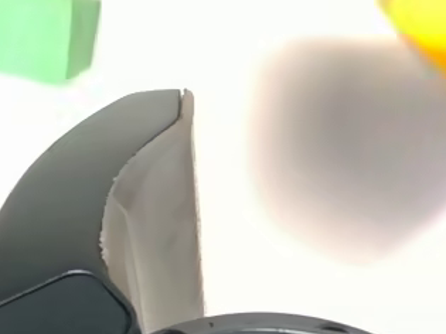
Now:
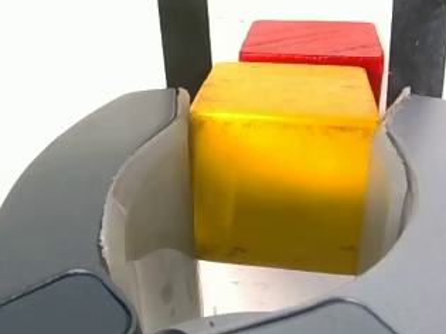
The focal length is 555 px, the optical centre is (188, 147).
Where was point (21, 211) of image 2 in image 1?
on the gripper
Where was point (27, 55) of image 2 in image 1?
out of view
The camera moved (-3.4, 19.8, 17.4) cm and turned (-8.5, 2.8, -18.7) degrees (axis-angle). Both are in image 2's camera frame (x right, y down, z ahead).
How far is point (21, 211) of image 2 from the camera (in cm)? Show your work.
Same point in image 1: it moves with the camera, so can't triangulate
Depth by eye ~ 8.6 cm
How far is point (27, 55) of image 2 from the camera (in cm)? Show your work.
Same point in image 1: out of view, so can't triangulate
Depth by eye ~ 21.6 cm
